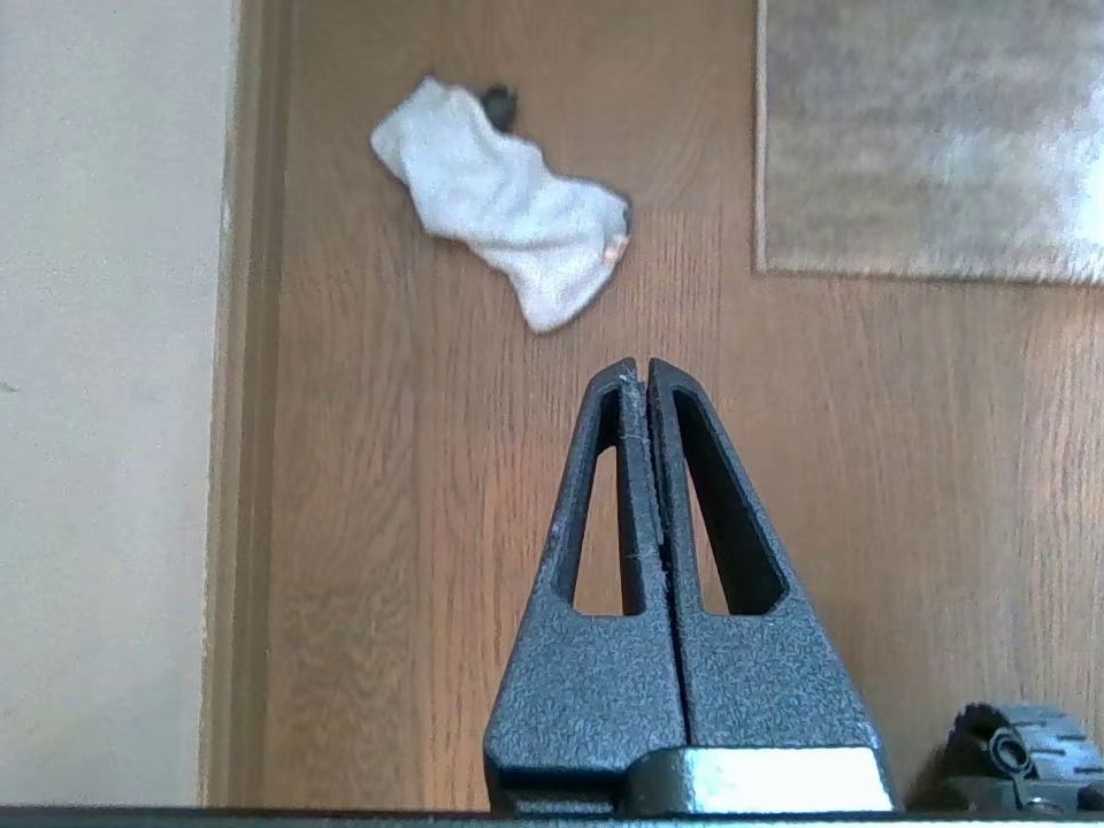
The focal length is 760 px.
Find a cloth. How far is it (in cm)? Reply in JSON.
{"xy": [538, 222], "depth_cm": 60.8}
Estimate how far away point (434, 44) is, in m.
0.634
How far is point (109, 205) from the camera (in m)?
0.419
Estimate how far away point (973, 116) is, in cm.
62.8
